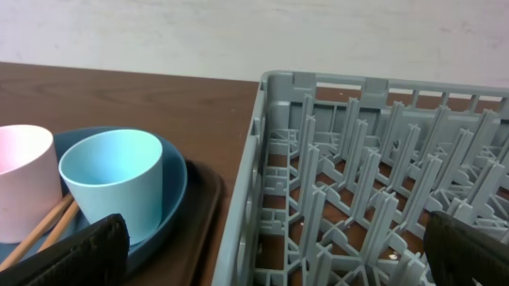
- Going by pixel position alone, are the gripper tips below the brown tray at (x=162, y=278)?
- No.
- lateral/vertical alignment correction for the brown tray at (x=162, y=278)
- Roughly 3.4 inches left and 5.6 inches down.
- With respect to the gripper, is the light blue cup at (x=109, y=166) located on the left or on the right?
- It's left for the light blue cup at (x=109, y=166).
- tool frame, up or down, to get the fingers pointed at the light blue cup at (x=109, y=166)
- Go down.
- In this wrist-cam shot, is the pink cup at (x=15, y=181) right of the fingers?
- No
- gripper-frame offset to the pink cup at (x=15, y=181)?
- You'd move 7.5 inches left, 2.4 inches down and 4.6 inches forward.
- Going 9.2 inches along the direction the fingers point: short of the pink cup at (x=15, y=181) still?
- No
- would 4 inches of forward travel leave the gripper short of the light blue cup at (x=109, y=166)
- Yes
